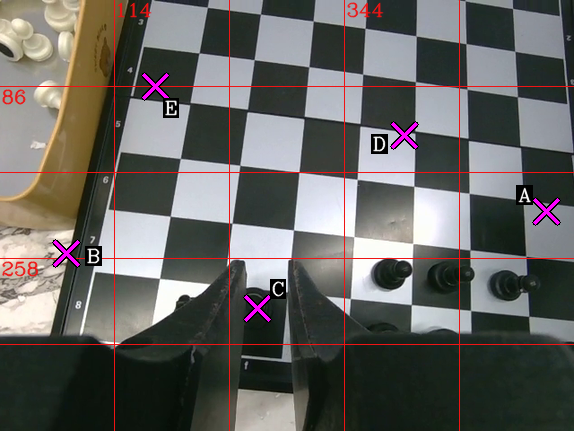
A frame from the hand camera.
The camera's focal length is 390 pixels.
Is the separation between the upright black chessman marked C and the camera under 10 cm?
No.
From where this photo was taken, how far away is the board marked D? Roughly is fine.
About 22 cm.
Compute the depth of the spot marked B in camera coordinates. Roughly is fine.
About 20 cm.
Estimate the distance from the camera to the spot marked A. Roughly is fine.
About 21 cm.
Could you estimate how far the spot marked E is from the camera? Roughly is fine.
About 21 cm.
